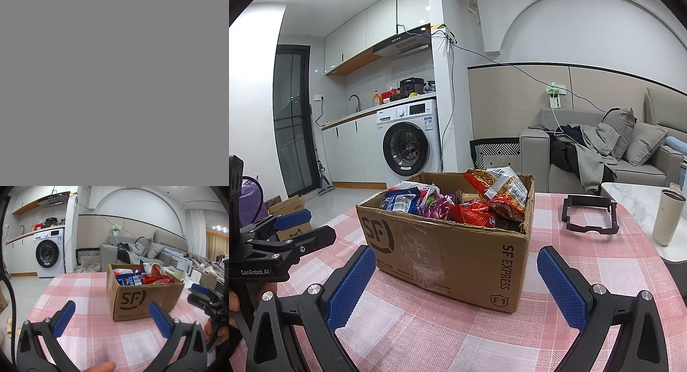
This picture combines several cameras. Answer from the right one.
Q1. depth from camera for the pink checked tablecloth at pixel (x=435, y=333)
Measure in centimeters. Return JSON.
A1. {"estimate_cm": 14.7}

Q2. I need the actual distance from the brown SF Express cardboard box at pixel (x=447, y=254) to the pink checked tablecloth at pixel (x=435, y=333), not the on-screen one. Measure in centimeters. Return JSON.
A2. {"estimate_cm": 8.4}

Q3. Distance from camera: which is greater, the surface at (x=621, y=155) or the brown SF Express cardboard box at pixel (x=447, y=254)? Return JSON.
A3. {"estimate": "surface at (x=621, y=155)"}

